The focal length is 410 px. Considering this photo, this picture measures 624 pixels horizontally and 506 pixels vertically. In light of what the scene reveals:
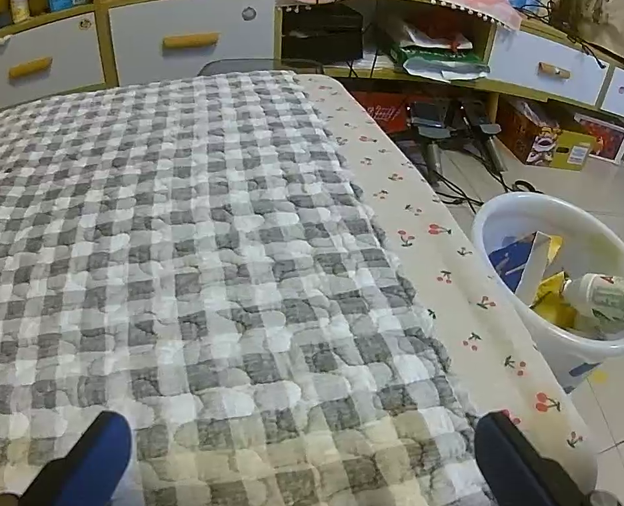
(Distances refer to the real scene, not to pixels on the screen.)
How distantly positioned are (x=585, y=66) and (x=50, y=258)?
1.343m

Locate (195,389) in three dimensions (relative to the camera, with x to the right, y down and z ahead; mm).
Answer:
(-57, 66, 188)

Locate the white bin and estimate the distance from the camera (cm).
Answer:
(552, 229), 37.5 cm

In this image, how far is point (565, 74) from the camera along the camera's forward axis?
37.53 inches

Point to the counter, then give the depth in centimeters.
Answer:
(132, 282), 23.8 centimeters

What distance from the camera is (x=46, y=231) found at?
27.3cm

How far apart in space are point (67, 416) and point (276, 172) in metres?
0.241

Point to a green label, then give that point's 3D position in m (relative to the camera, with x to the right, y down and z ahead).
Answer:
(622, 299), at (0.241, 0.028, 0.250)

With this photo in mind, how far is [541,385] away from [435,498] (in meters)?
0.100

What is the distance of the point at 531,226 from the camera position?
0.380 m

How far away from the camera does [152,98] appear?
1.492 feet

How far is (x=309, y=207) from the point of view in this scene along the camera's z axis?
0.992ft

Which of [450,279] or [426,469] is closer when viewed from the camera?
[426,469]

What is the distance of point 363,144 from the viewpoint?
1.296 feet

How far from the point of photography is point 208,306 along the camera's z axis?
0.228 m

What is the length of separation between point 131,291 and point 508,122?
1.197 m

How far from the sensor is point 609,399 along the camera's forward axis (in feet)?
1.732

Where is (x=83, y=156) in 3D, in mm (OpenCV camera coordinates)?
(-223, -101, 354)

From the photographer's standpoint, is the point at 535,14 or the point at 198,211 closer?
the point at 198,211

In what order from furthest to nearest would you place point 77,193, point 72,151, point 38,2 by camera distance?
point 38,2
point 72,151
point 77,193
